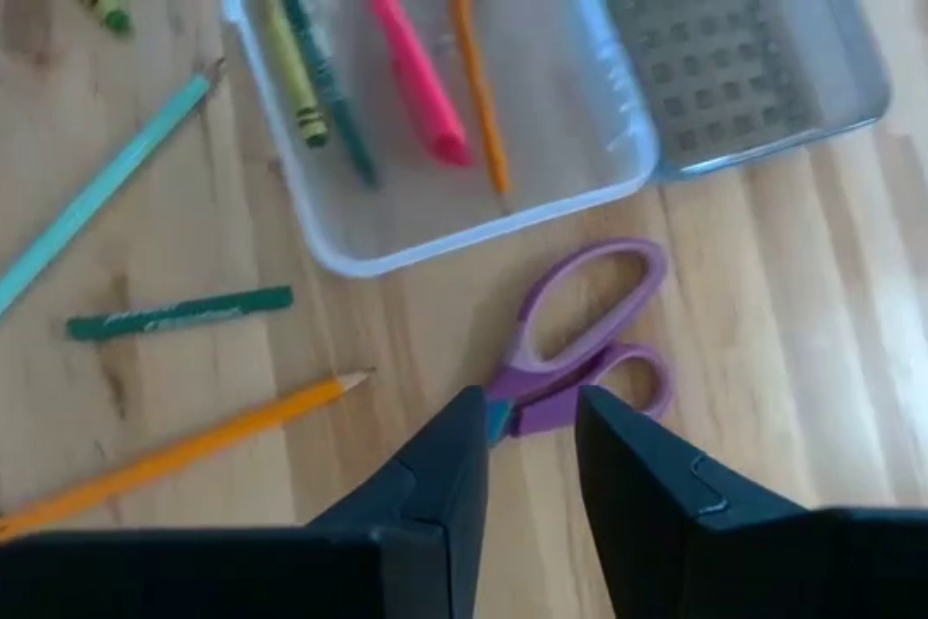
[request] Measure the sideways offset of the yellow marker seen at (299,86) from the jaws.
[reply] left: 81 mm
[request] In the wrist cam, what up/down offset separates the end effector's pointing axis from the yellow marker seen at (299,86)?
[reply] up: 61 mm
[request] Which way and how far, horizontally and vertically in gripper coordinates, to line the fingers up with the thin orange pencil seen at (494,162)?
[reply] left: 5 mm, up: 32 mm
